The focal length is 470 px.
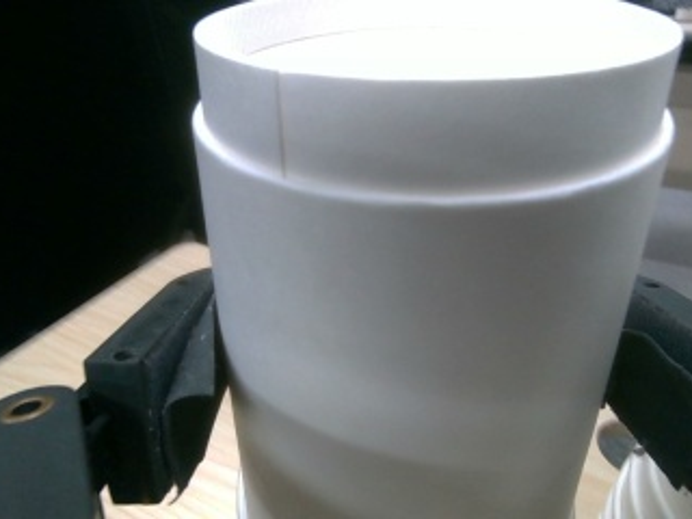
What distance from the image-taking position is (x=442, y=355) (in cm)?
6.0

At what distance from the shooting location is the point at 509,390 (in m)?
0.06

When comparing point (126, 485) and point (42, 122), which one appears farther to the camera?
point (42, 122)

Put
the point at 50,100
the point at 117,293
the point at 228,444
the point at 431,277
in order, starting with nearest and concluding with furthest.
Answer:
the point at 431,277 → the point at 228,444 → the point at 117,293 → the point at 50,100

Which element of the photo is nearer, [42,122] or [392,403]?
[392,403]

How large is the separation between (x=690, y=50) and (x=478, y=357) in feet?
4.98

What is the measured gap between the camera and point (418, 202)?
5.0 centimetres

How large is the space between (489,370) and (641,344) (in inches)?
1.44

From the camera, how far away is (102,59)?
100.4cm

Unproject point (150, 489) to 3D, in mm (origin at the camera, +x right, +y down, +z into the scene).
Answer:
(-29, 34, 70)

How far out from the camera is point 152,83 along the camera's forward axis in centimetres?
113.3

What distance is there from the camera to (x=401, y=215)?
0.05 meters

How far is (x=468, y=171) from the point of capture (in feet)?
0.16

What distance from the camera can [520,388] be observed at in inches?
2.51

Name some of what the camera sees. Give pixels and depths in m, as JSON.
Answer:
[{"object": "top white paper cup", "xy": [427, 269], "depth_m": 0.054}]

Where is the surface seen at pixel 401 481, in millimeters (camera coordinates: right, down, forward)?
(8, 33, 69)

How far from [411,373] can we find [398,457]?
0.049 ft
